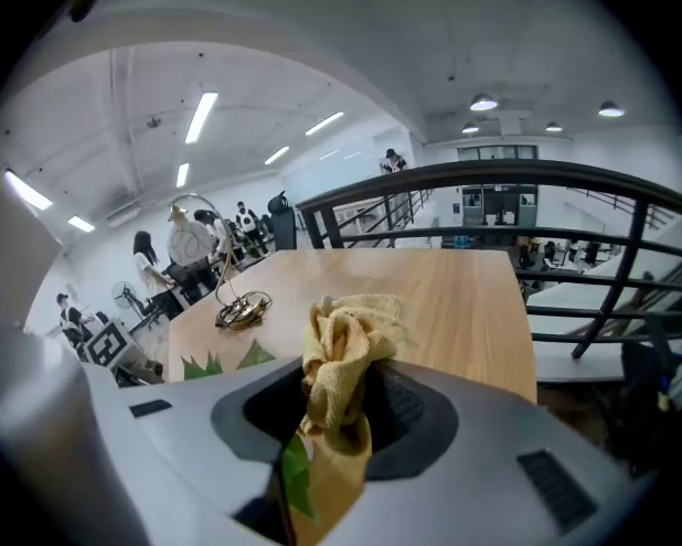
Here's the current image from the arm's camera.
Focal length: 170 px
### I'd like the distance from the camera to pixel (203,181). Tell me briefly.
Close to 379.2cm.

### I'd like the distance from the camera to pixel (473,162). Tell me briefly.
Close to 38.4cm.

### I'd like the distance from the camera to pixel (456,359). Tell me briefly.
Close to 20.4cm.

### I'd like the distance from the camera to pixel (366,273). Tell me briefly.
Close to 50.8cm.

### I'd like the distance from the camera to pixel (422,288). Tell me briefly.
Close to 37.1cm.

